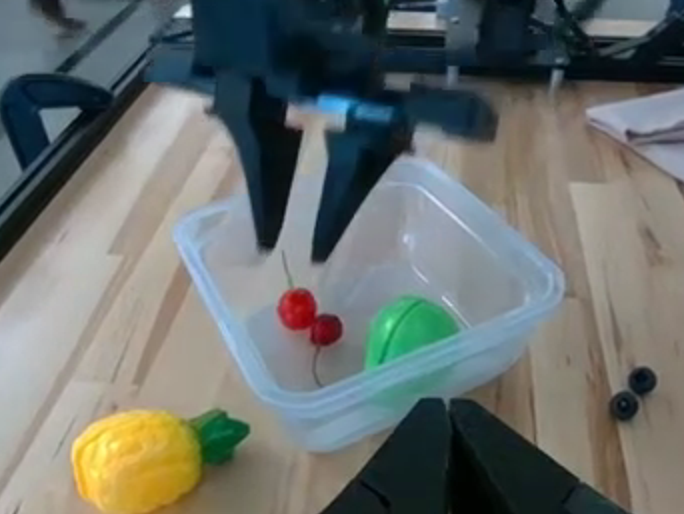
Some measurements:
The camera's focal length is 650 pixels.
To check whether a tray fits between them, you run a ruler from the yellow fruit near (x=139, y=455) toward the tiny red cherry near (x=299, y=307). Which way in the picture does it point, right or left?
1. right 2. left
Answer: 1
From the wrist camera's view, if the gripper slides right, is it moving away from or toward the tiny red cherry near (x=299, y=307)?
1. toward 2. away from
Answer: 2
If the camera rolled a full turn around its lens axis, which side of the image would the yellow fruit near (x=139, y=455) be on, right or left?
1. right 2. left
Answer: 2
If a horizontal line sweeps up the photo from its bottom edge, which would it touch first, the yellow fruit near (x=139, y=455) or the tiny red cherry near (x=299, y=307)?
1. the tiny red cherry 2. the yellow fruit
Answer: 2
